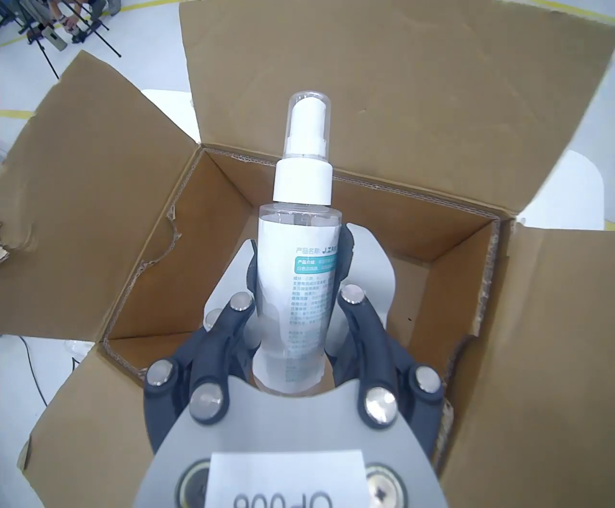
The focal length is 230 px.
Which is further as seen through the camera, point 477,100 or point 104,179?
point 104,179

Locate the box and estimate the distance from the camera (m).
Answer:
(393,231), 0.268 m

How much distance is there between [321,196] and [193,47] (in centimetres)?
17.1

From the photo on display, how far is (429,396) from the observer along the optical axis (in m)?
0.062

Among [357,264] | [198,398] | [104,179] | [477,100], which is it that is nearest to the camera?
[198,398]

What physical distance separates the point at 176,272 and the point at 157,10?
2984 mm

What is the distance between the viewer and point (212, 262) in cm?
33.5

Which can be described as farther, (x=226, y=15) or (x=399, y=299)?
(x=399, y=299)

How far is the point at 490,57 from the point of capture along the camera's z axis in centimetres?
11.6

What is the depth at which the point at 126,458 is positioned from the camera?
16.6 cm

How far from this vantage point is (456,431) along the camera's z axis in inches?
5.54

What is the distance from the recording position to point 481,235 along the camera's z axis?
0.184 m

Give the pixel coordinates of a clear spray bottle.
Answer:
(303, 177)

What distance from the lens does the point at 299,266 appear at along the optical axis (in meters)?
0.102

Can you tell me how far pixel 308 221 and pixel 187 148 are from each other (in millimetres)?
214

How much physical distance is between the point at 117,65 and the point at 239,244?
246.9cm

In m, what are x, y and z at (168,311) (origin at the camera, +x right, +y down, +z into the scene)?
(-0.160, 0.082, 0.281)

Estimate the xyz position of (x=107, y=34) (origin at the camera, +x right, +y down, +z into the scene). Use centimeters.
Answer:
(-183.1, -202.6, 201.0)

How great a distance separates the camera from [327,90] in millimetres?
159
